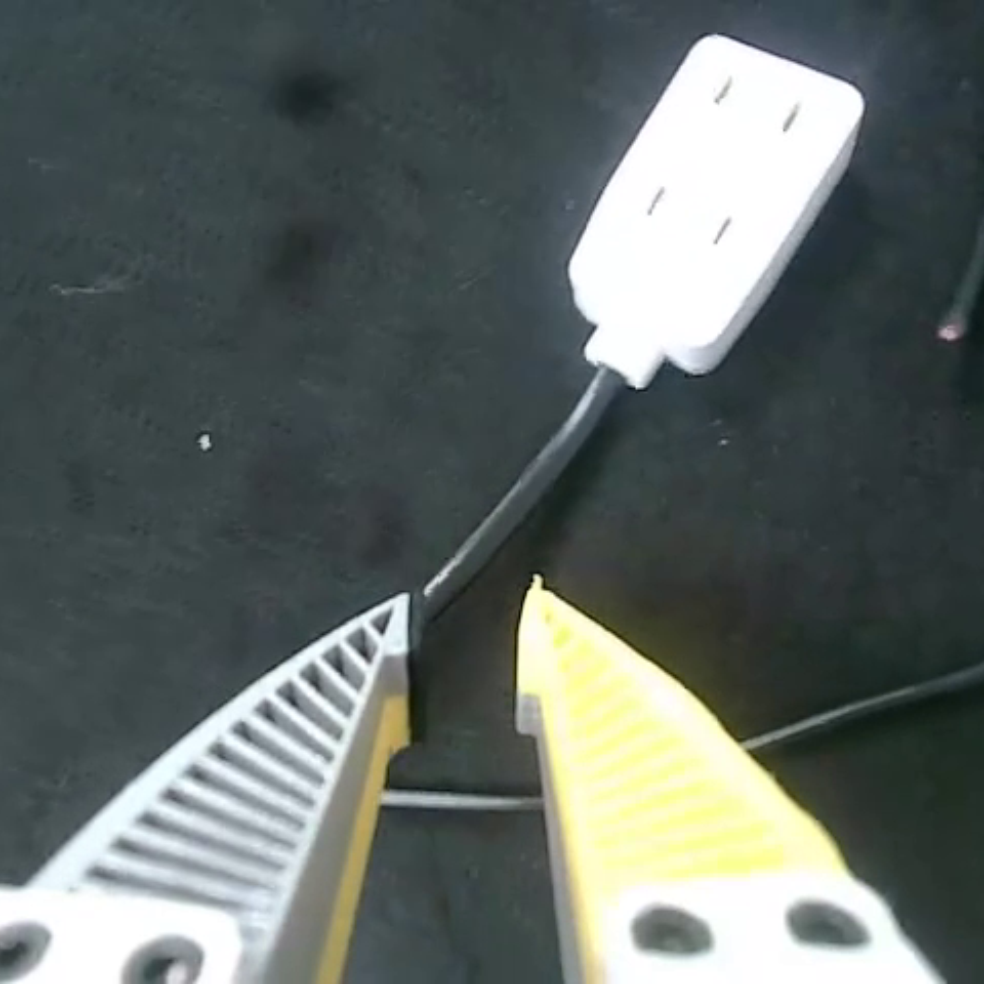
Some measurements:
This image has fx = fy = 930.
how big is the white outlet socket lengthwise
2.2 in.
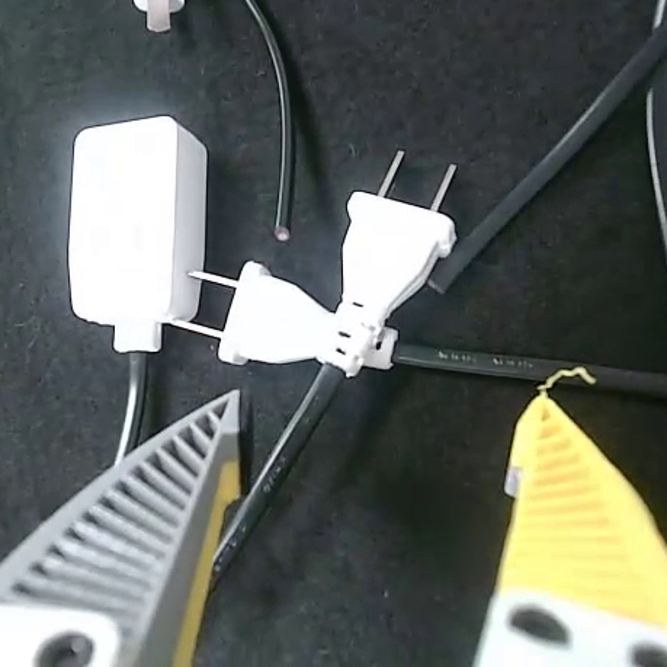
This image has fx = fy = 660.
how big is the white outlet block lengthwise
2.3 in.
